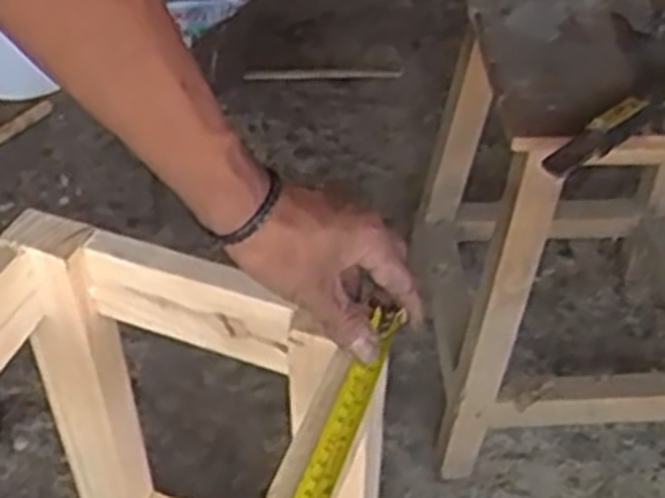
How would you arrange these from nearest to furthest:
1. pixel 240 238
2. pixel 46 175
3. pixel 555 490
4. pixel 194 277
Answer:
pixel 240 238 < pixel 194 277 < pixel 555 490 < pixel 46 175

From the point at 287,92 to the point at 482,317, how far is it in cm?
69.7

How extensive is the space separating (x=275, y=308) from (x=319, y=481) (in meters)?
0.127

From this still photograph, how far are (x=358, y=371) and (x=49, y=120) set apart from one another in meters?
0.995

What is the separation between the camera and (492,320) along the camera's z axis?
0.904 m

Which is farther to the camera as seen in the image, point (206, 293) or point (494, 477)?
point (494, 477)

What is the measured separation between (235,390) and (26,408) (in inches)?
8.96

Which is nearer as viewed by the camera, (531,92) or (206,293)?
(206,293)

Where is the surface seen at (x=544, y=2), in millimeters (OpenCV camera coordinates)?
(191, -222, 887)

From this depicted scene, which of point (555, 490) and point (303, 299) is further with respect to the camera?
point (555, 490)

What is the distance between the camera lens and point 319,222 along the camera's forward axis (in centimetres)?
53.9

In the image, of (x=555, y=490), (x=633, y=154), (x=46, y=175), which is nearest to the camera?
(x=633, y=154)

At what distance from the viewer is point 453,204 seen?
3.723 ft

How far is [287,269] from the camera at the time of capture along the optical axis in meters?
0.541

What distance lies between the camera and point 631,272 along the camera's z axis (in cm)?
123.6

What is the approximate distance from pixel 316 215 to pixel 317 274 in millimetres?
32

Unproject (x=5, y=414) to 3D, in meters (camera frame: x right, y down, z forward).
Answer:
(-0.354, 0.180, 1.061)

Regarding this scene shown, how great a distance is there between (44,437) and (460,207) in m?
0.531

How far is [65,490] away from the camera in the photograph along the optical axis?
1.013 meters

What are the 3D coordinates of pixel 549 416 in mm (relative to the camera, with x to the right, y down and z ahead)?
(217, 168, 985)

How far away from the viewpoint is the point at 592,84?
2.716ft

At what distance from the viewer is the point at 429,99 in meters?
1.463

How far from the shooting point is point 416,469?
1.054 m
